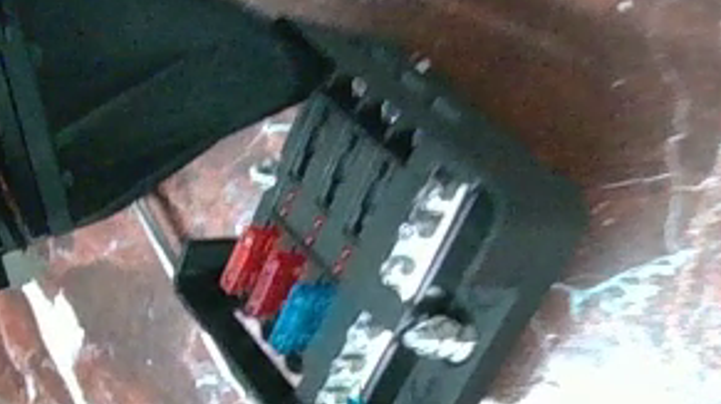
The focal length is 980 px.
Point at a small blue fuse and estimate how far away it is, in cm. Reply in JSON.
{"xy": [298, 320], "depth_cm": 24.3}
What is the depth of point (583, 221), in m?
0.230
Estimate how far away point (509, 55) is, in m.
0.244
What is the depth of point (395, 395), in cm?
23.5
